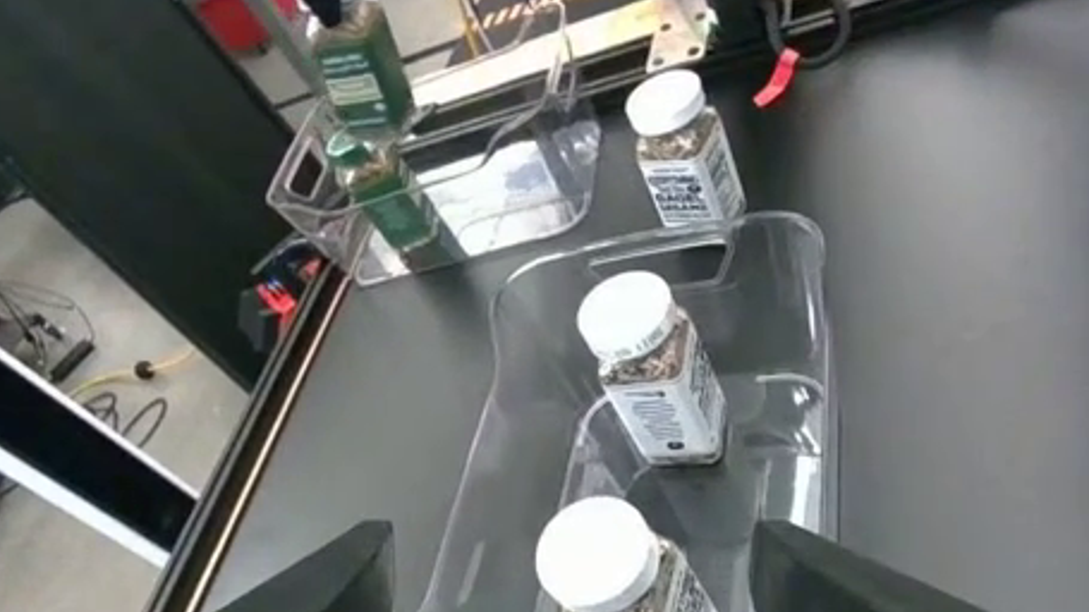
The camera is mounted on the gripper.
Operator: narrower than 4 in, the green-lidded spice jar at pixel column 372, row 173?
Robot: Yes.
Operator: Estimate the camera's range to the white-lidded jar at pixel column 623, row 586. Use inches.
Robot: Approximately 10.9 in.
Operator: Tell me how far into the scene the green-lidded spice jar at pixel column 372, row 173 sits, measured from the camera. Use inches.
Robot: 24.0 in.
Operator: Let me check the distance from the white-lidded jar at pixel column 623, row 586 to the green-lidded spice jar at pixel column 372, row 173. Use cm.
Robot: Best guess: 44.2 cm.
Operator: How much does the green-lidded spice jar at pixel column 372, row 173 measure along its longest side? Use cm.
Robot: Estimated 10.6 cm.
